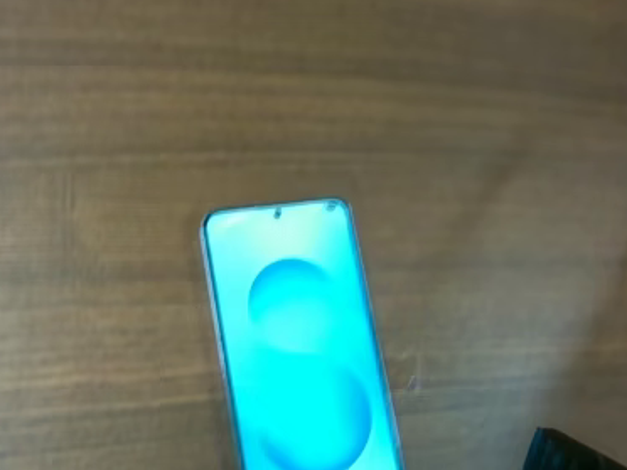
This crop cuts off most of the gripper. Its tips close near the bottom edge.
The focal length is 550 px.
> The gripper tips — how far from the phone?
The fingertips are 0.143 m from the phone.
